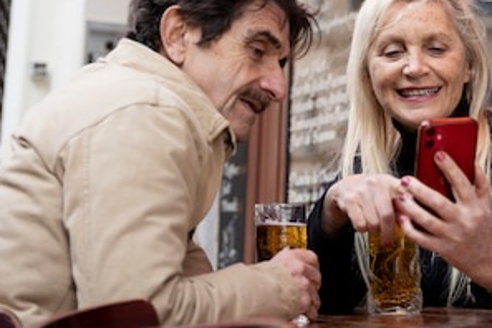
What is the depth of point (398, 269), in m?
2.170
